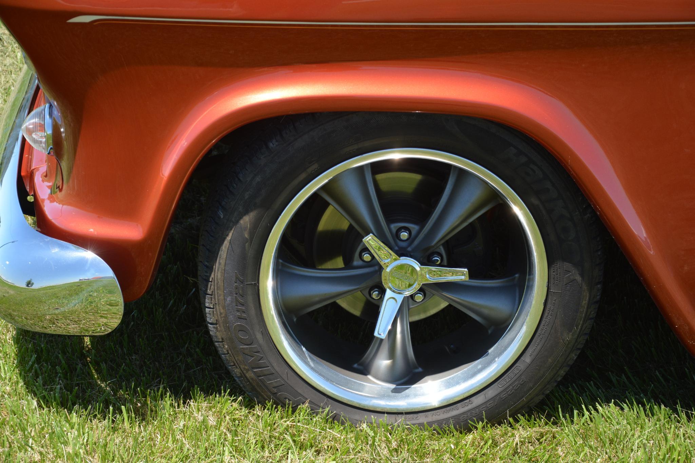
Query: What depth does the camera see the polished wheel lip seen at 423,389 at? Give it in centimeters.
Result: 172.2 cm
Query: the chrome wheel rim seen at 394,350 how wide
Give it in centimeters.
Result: 49.2 cm
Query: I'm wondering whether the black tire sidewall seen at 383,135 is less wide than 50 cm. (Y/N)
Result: N
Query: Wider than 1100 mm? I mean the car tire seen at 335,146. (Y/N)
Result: N
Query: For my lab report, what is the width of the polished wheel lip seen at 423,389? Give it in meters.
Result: 0.526 m
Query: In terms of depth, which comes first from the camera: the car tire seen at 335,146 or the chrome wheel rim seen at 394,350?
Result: the car tire
